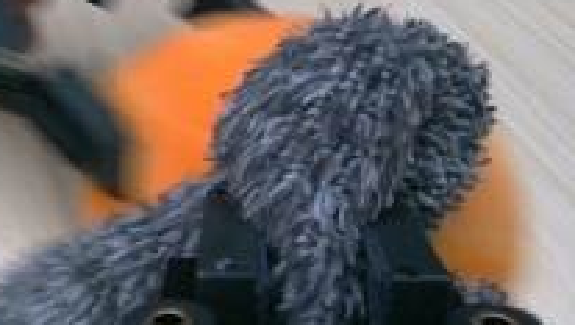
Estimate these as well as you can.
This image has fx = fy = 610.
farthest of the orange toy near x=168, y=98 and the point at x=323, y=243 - the orange toy near x=168, y=98
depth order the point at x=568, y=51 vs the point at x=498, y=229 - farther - the point at x=568, y=51
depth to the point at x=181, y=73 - 5.5 inches
